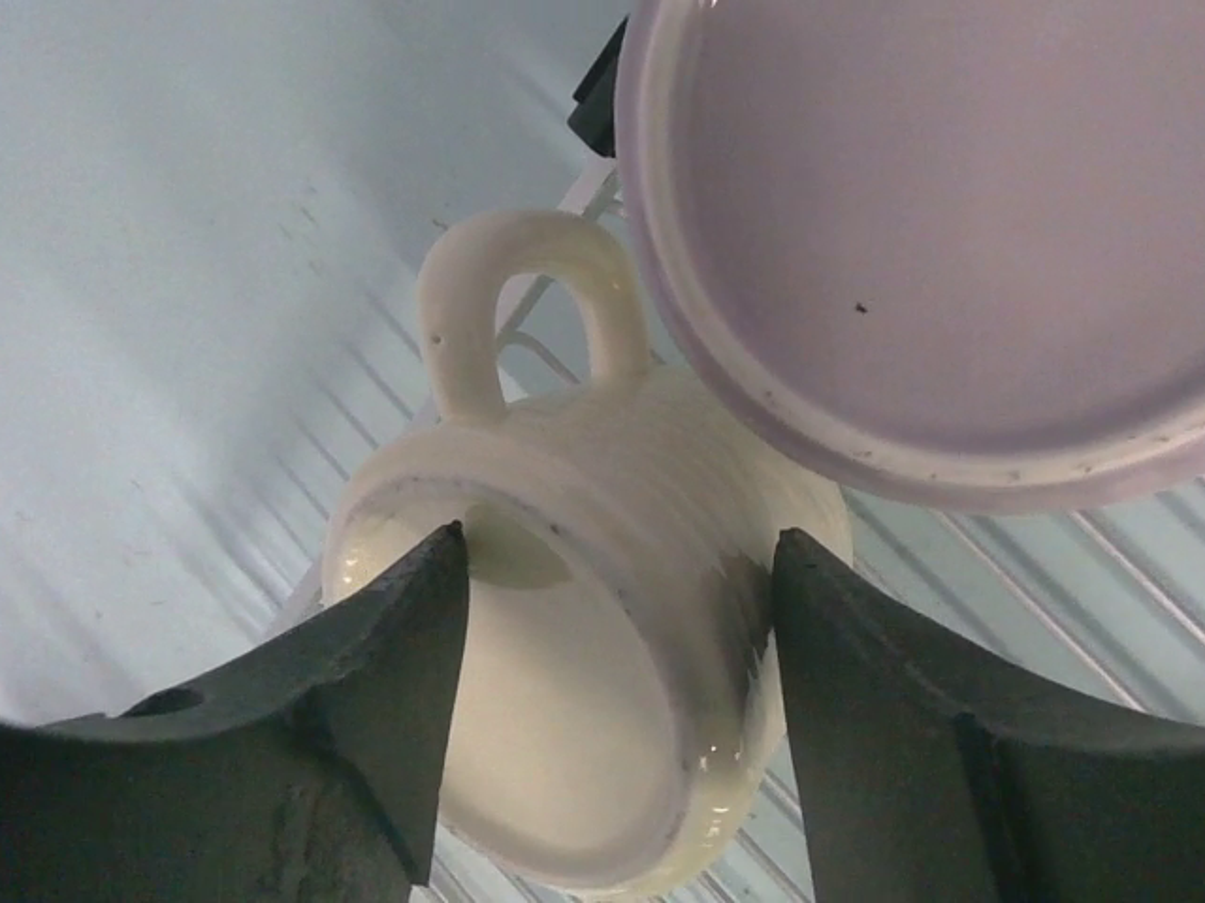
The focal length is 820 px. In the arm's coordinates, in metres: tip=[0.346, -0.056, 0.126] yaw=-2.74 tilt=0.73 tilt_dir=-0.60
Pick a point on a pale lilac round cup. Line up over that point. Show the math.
Pale lilac round cup: pixel (1032, 207)
Spot straight below the gripper: (621, 543)
Error right in the picture ≈ 0.060 m
Error up in the picture ≈ 0.060 m
Picture right, in the arm's axes = (cos(yaw), sin(yaw)) = (cos(-2.74), sin(-2.74)) = (-0.920, -0.391)
Picture up, in the arm's axes = (-sin(yaw), cos(yaw)) = (0.391, -0.920)
Move = error right × picture right + error up × picture up = 0.060 × (-0.920, -0.391) + 0.060 × (0.391, -0.920) = (-0.032, -0.079) m
Target = tip + move = (0.346, -0.056) + (-0.032, -0.079) = (0.314, -0.135) m
Distance to move = √((-0.032)² + (-0.079)²) = 0.085 m
Lined up already (within 0.02 m)? 0.085 ≥ 0.02, so no
